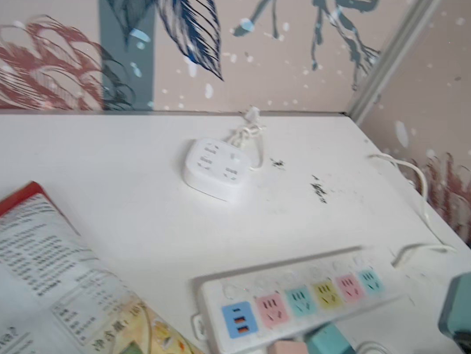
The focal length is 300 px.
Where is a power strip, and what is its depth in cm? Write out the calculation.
Pixel: (288, 276)
Endpoints: (291, 262), (311, 329)
Apparent size = sqrt((311 - 291)**2 + (329 - 262)**2) = 70 px
True size ~ 8.1 cm
Distance = focal length * true size / apparent size = 300 * 8.1 / 70 = 34.7 cm
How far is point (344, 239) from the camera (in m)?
0.503
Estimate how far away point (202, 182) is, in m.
0.445
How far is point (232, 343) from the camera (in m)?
0.304
